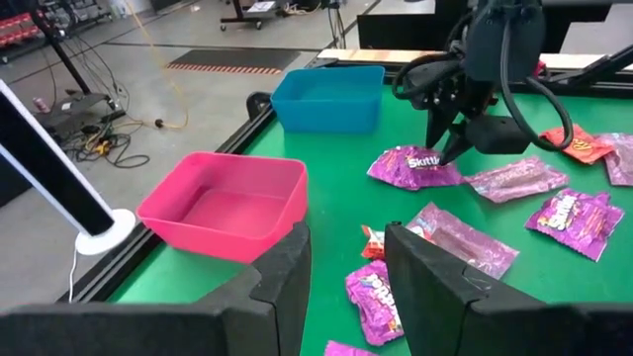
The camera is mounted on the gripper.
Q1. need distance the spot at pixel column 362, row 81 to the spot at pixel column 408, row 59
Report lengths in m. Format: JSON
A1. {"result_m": 0.190}

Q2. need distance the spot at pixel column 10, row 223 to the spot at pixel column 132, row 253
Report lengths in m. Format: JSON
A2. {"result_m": 2.150}

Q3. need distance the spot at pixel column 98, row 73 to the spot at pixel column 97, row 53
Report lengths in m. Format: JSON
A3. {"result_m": 0.852}

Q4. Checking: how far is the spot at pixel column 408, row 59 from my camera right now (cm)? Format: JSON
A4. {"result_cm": 71.4}

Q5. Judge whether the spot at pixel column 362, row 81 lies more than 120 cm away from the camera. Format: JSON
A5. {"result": false}

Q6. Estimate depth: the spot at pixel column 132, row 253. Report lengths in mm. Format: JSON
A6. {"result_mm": 401}

